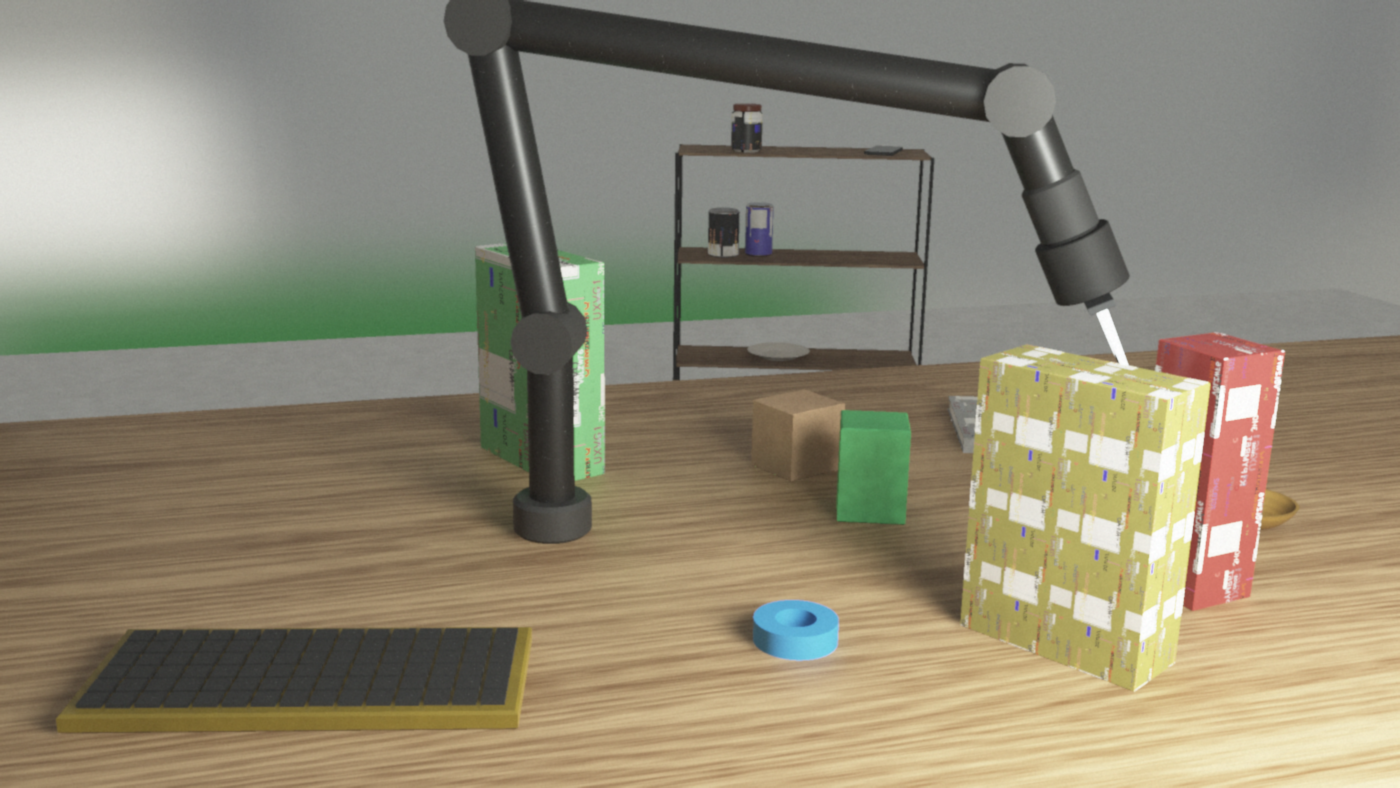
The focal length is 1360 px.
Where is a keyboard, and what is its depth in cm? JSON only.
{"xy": [305, 680], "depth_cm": 93.6}
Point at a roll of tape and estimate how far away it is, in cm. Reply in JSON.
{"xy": [795, 630], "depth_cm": 101.8}
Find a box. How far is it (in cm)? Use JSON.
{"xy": [1082, 510], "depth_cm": 97.5}
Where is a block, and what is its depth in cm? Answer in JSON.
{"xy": [873, 467], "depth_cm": 126.4}
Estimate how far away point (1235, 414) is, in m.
1.067
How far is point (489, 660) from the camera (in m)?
0.968
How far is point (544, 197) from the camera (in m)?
1.161
